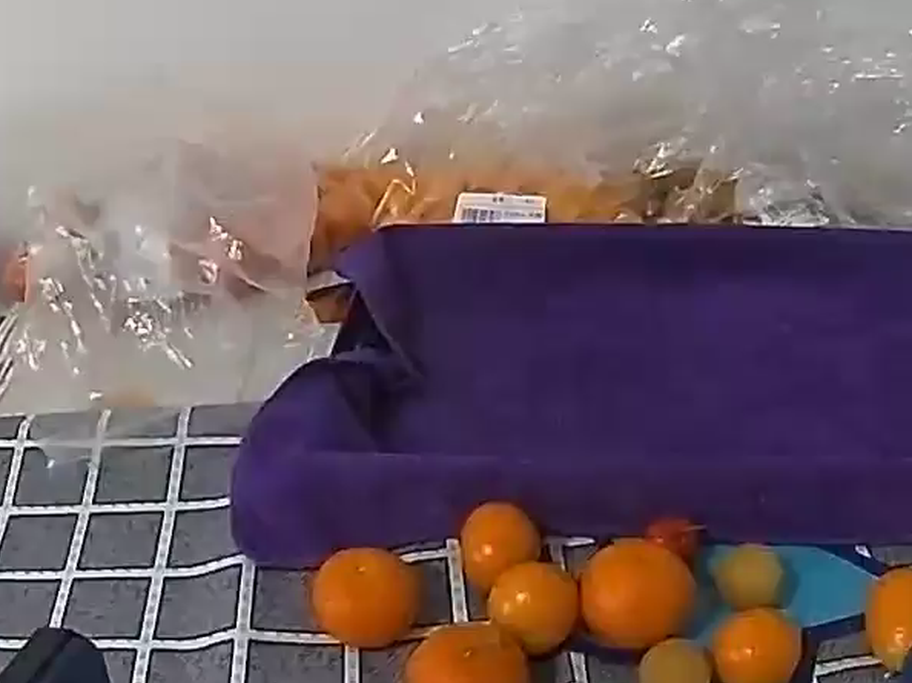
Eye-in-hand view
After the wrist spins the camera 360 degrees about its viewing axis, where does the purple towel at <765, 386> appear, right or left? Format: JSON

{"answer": "right"}

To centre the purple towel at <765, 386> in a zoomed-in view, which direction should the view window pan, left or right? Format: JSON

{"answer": "right"}

